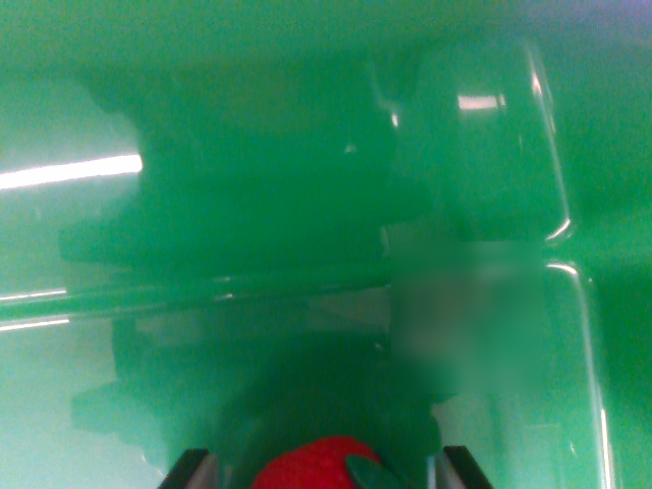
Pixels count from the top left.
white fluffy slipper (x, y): Not visible.
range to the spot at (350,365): 6.0 inches.
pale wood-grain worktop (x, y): Not in frame.
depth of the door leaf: Can't see any door leaf.
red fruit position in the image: (311,467)
